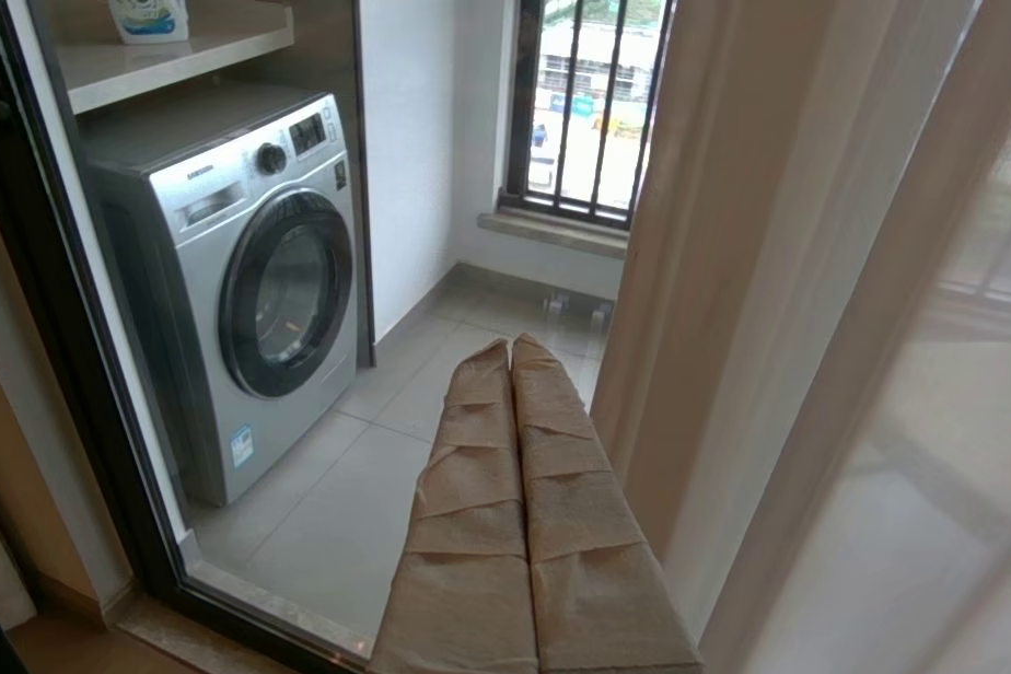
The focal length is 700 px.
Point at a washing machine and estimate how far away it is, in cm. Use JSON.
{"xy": [221, 167], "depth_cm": 132.2}
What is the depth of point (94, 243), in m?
1.081
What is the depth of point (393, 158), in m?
1.892
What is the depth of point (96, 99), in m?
1.258
